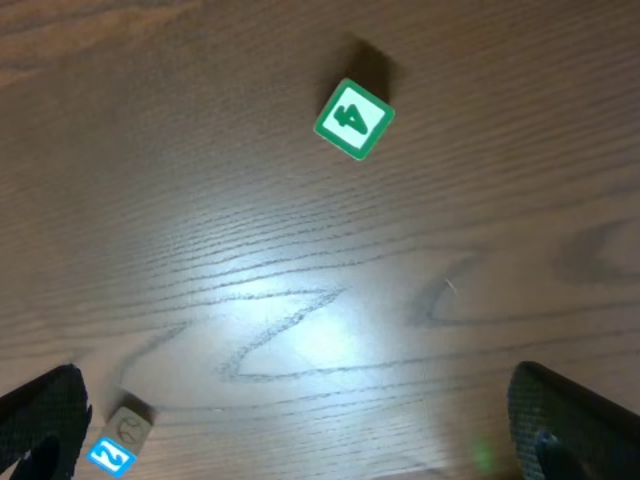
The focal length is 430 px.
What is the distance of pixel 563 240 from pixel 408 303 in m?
0.096

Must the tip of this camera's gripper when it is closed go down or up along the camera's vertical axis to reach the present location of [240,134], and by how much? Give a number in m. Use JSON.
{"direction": "up", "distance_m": 0.095}

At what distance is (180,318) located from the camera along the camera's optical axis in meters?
0.291

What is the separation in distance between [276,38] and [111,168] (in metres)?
0.125

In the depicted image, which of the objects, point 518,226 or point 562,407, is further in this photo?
point 518,226

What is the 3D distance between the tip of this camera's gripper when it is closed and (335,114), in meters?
0.150

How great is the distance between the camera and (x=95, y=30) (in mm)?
227

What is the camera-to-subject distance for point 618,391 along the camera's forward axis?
0.296 meters

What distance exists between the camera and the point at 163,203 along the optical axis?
0.262 m

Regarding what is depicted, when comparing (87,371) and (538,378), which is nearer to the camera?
(538,378)

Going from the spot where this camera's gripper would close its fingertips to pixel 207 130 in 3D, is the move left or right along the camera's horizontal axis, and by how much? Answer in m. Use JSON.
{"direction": "left", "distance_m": 0.058}

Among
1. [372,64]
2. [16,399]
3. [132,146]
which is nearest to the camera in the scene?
[16,399]

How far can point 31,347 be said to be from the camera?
307mm

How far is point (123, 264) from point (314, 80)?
169 millimetres

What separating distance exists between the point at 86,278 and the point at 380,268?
0.197 meters

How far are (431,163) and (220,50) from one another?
0.431ft

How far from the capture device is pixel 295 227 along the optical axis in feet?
0.867

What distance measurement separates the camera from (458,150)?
0.244 m

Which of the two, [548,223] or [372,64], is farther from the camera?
[548,223]

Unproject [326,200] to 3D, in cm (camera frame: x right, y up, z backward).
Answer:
(0.3, 2.3, -25.7)

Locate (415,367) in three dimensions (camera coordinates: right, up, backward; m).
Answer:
(0.064, -0.086, -0.297)

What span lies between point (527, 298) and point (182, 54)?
24.9 centimetres

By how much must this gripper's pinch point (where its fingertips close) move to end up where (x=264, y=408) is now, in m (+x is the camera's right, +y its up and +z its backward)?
(-0.034, -0.090, -0.222)

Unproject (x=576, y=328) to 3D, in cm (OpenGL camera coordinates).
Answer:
(16.0, -5.6, -28.1)

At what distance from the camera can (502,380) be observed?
298 mm

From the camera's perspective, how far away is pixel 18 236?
27.4 centimetres

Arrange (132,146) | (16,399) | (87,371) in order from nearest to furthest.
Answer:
(16,399), (132,146), (87,371)
